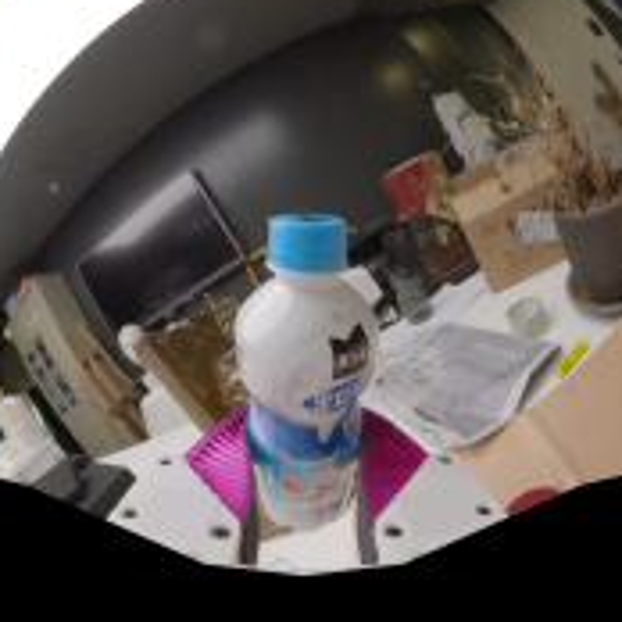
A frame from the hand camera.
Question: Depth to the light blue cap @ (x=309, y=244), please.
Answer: Its depth is about 8.8 centimeters.

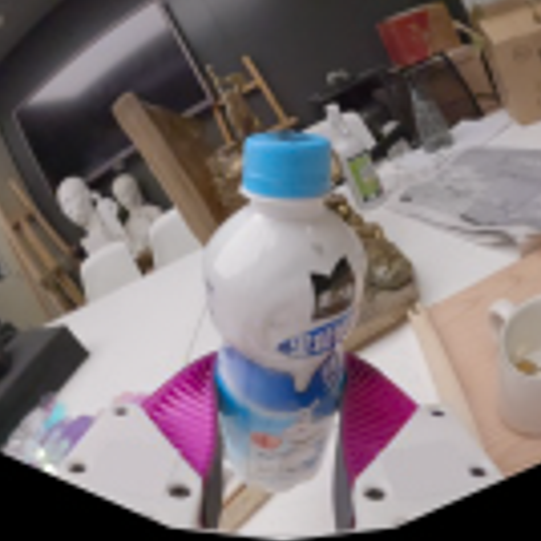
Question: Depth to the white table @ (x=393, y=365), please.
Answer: Its depth is about 35.1 centimeters.

